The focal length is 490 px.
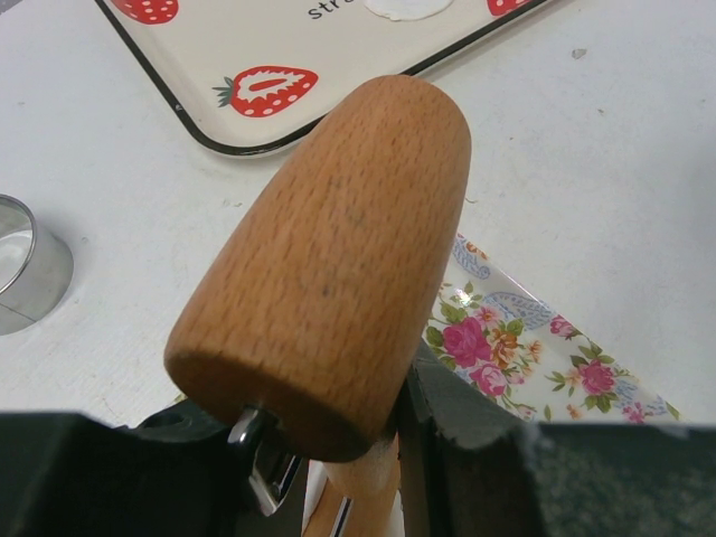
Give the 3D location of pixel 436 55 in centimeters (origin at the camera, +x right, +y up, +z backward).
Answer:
(5.3, 14.2, -32.1)

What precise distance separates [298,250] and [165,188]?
0.256 m

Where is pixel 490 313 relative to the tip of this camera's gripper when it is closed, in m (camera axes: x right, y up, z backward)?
(0.070, -0.005, -0.102)

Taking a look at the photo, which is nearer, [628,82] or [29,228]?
[29,228]

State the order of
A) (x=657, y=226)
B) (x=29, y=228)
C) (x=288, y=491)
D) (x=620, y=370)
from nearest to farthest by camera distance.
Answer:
(x=288, y=491) < (x=620, y=370) < (x=657, y=226) < (x=29, y=228)

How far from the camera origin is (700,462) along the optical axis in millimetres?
30

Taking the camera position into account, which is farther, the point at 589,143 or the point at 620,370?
the point at 589,143

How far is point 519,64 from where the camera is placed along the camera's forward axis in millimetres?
329

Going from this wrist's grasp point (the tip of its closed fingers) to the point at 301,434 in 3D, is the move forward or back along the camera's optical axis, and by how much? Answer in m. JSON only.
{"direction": "back", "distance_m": 0.070}

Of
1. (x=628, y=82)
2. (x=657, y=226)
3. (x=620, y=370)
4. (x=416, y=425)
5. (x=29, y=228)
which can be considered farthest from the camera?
(x=628, y=82)

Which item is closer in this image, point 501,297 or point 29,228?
point 501,297

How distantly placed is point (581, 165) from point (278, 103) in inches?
7.76

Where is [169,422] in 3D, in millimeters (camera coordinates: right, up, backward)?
(-28, -23, -72)

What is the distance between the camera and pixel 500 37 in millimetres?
342

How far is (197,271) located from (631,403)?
0.236 m

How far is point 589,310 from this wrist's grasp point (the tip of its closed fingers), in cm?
15.9

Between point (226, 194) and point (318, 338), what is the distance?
0.807 ft

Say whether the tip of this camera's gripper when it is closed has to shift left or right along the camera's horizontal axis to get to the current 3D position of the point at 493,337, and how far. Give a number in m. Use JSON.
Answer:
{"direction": "right", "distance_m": 0.070}

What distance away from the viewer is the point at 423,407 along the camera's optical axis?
80mm

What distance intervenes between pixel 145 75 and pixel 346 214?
331 mm

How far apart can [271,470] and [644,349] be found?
8.90 inches

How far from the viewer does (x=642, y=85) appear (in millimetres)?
315

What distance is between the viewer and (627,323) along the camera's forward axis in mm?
246

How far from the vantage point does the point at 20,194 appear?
309 millimetres

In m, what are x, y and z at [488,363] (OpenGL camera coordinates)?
(0.065, -0.047, -0.239)

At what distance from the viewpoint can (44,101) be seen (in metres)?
0.342

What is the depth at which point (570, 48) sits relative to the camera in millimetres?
333
